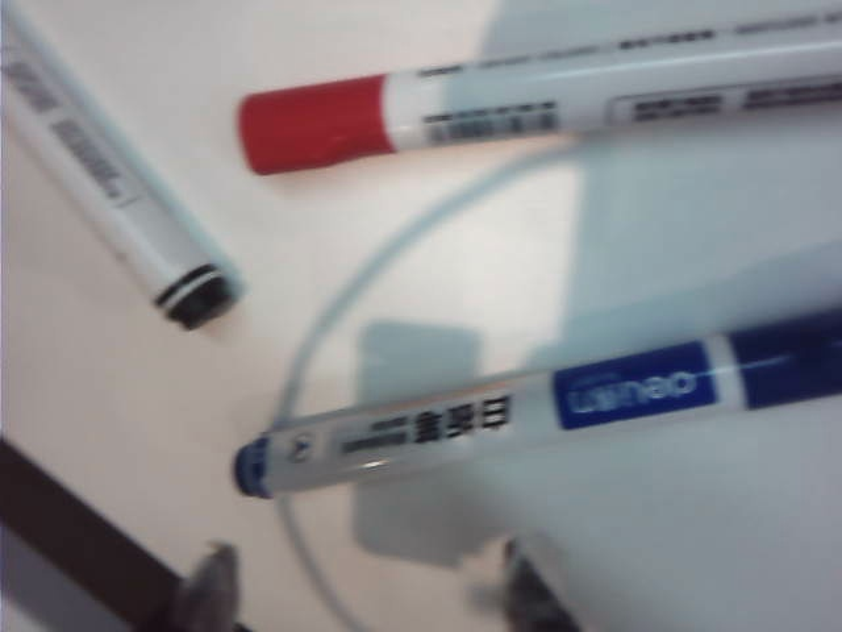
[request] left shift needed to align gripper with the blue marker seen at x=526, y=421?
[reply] nope
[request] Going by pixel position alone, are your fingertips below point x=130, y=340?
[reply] yep
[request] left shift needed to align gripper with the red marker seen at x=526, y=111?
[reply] nope
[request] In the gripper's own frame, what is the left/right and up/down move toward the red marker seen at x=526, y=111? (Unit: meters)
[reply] right: 0.025 meters, then up: 0.057 meters
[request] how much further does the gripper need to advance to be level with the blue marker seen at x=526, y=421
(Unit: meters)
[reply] 0.031 meters
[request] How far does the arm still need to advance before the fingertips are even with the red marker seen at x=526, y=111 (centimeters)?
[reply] 4.7 centimeters
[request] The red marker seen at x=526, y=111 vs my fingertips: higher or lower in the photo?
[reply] higher
